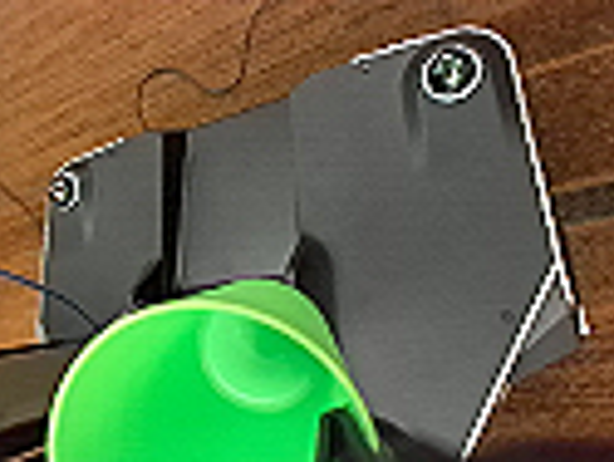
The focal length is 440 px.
Is the point at <179, 95> more than 38 cm from where the picture was taken?
(1) No
(2) Yes
2

I want to know how far the bright green bowl near <208, 380> is from the camera.
(1) 17.0 cm
(2) 29.9 cm
1

Calculate the distance from the point at <454, 110> to the point at <552, 336>.
(1) 22.5 cm
(2) 11.3 cm
1

Estimate the real-world distance between the bright green bowl near <208, 380> and the point at <439, 135>.
(1) 34.2 cm
(2) 71.6 cm
(3) 149.6 cm
1

What's the depth of the point at <31, 56> in this frame?
(1) 471.9 cm
(2) 113.3 cm
(3) 231.3 cm
(4) 963.0 cm
2

Out of the point at <198, 380> and the point at <154, 31>, which one is the farther away?
(1) the point at <154, 31>
(2) the point at <198, 380>
1

